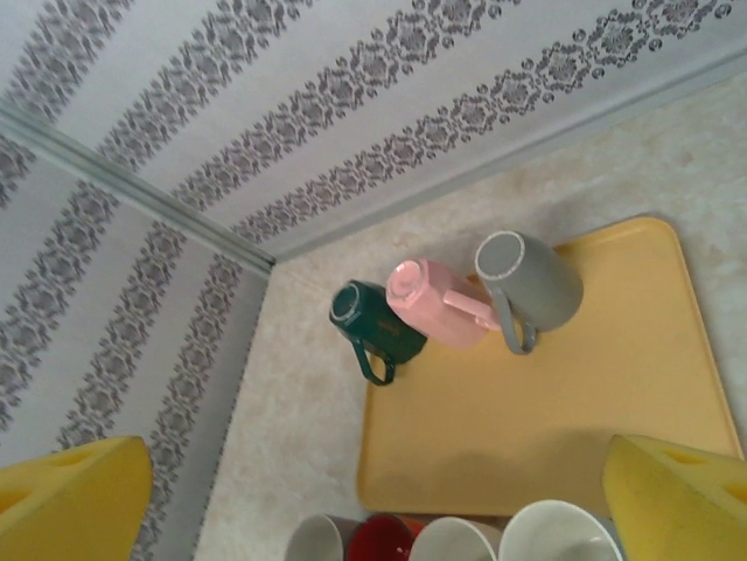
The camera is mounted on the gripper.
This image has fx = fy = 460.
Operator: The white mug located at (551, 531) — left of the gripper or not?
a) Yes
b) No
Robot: b) No
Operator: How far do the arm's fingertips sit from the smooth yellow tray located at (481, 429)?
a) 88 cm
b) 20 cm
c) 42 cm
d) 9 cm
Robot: c) 42 cm
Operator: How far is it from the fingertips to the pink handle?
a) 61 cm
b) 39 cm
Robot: b) 39 cm
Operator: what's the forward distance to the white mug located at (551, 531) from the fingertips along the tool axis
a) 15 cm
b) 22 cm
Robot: a) 15 cm
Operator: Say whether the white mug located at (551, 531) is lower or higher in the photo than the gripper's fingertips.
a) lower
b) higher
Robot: a) lower
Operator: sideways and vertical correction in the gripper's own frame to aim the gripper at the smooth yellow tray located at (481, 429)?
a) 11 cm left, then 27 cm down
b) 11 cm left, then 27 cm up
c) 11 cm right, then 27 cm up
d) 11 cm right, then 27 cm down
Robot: d) 11 cm right, then 27 cm down
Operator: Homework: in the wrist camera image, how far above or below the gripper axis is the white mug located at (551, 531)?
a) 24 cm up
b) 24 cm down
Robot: b) 24 cm down
